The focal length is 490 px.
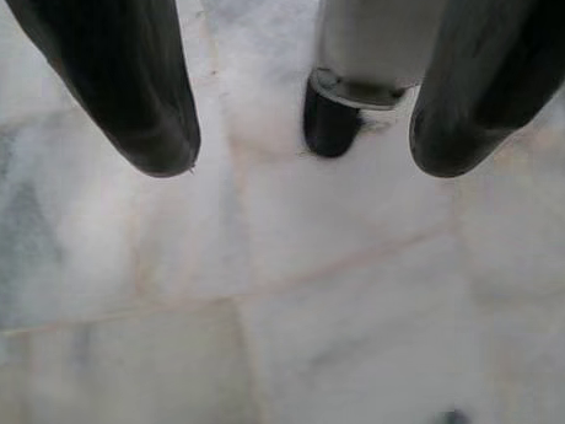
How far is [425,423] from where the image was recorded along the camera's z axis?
0.573 meters

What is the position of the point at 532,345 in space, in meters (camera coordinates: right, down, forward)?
(0.303, 0.162, 0.583)

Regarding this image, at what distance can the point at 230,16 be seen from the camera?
23.36 inches

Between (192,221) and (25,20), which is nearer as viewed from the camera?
(25,20)

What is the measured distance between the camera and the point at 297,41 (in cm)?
59.1

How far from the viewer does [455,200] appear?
0.586 m

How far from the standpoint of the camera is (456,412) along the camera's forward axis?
0.579 m

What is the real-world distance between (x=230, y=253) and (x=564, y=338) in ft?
1.369

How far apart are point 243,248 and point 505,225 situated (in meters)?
0.319

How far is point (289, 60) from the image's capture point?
592 mm

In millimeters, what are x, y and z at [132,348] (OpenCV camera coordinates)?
(-181, 164, 594)

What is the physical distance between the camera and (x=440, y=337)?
1.908ft

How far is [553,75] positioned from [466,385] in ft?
1.892

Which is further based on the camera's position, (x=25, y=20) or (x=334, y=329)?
(x=334, y=329)

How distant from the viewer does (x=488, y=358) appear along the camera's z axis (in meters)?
0.582

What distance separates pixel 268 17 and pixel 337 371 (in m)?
0.435

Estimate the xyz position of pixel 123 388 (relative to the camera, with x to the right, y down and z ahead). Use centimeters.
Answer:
(-19.1, 21.2, 59.4)

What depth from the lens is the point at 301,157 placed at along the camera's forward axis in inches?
23.04

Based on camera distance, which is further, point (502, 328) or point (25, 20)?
point (502, 328)

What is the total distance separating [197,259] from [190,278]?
0.023m

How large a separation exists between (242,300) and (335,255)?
0.124 m
